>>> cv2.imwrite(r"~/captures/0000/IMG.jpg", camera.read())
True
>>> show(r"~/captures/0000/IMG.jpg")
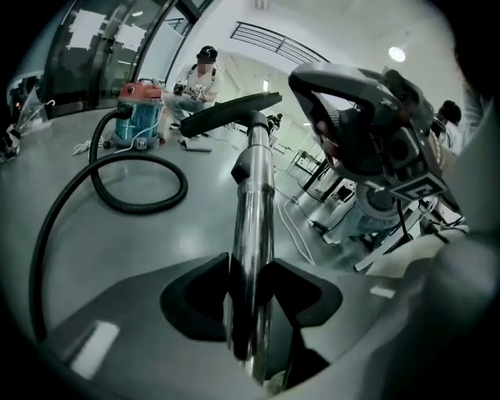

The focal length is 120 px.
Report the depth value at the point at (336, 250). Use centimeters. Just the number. 78.1
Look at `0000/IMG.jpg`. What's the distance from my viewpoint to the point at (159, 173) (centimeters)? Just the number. 55.1
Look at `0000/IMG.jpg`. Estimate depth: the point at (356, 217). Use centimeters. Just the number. 65.6
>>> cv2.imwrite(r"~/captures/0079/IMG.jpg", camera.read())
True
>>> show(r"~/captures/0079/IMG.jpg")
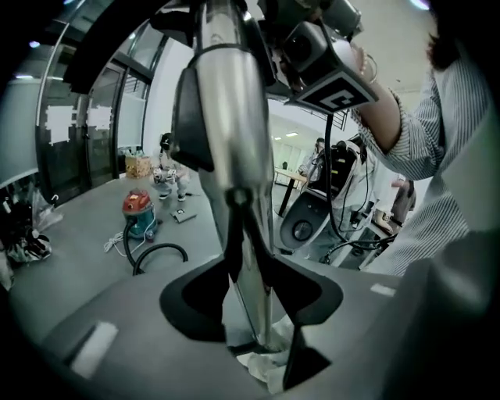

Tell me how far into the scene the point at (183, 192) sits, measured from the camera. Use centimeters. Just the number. 168.3
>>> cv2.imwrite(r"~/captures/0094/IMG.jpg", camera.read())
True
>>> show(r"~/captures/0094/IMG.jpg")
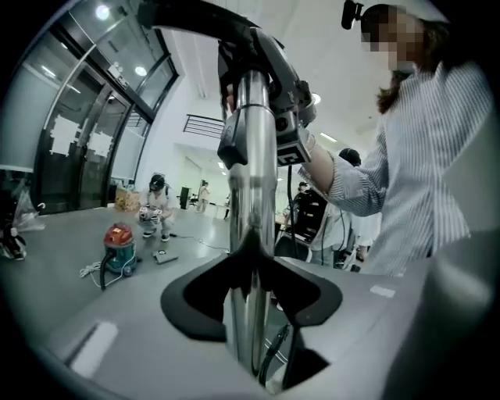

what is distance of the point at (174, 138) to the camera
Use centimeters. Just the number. 362.2
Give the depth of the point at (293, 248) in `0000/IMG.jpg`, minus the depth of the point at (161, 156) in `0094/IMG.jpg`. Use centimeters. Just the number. -258.3
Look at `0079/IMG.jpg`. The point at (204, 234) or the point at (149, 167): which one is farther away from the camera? point at (149, 167)
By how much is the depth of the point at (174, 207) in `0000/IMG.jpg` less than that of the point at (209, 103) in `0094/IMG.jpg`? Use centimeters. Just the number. 345.7
